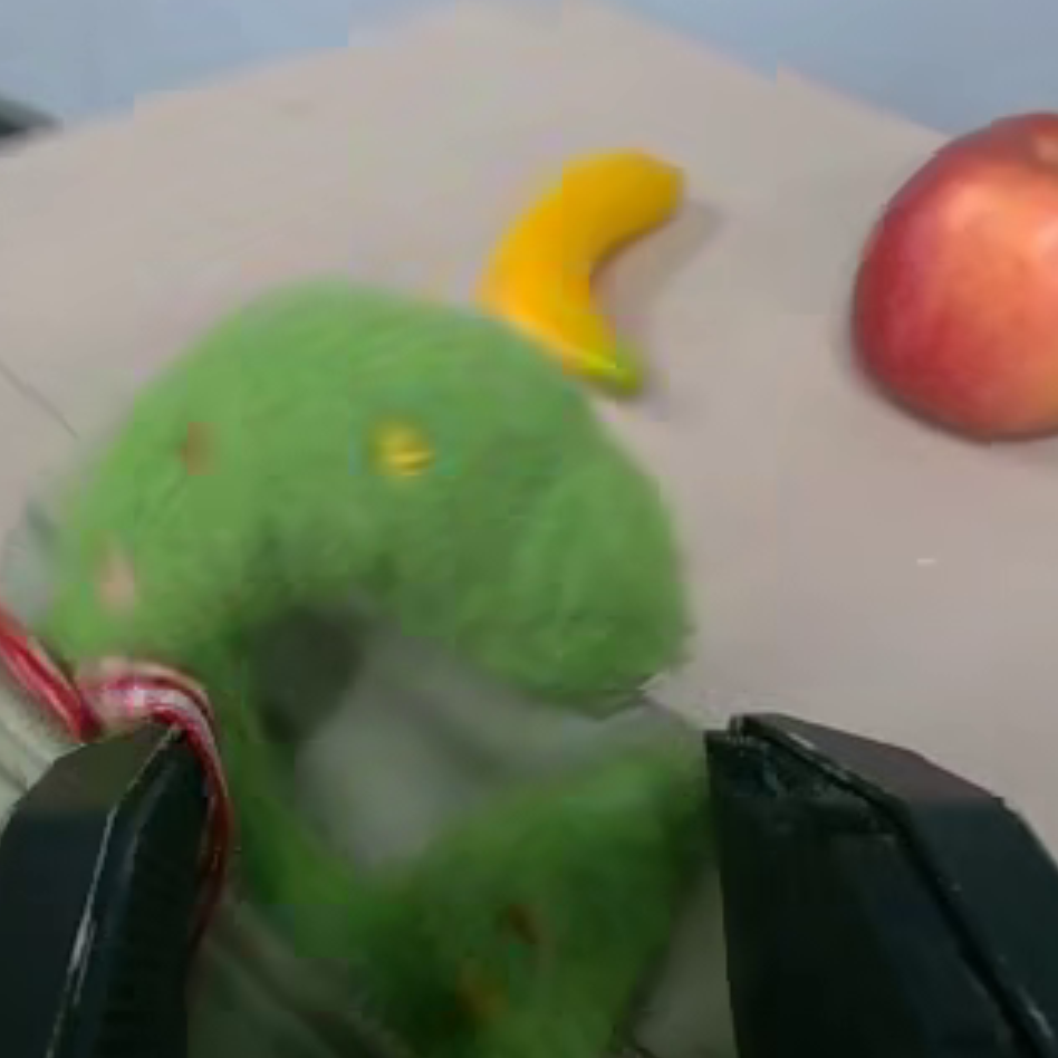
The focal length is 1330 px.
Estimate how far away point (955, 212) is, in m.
0.369
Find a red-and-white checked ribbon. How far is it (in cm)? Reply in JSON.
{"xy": [115, 694], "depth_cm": 11.0}
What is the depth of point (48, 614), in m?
0.120
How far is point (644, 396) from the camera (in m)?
0.416
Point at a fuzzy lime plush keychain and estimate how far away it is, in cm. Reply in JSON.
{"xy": [366, 467], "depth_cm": 10.9}
